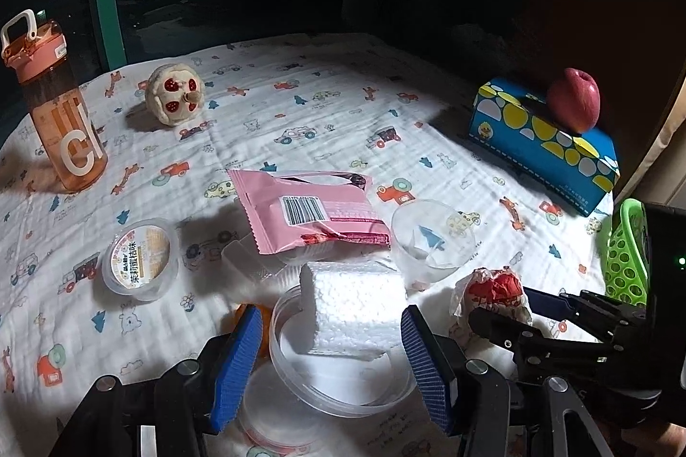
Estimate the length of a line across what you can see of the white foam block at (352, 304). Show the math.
Actual size ~ 5.7 cm
Opposite edges: (352, 356), (353, 264)
Size in the image = sqrt((353 - 352)**2 + (356 - 264)**2) = 92 px
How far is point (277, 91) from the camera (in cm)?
41.9
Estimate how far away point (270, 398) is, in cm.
16.7
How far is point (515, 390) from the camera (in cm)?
6.6
